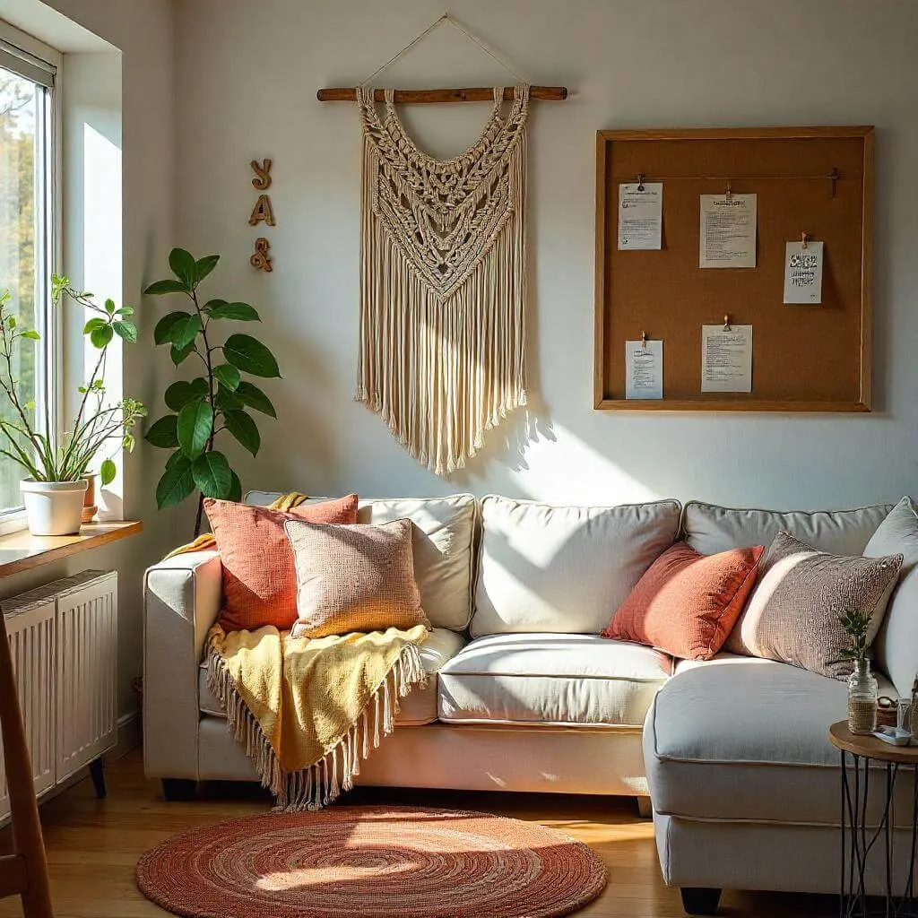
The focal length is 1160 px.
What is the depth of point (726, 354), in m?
4.035
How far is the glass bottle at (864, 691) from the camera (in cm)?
246.7
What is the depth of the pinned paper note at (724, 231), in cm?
400.4
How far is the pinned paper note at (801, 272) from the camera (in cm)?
397.9
